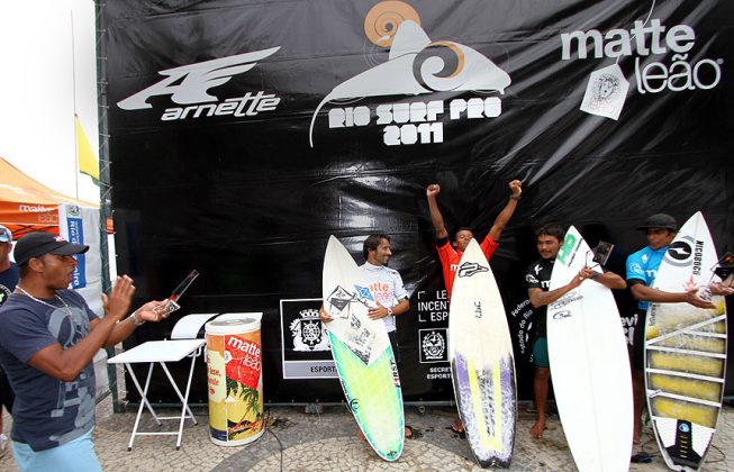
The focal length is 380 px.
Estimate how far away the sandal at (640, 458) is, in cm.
244.5
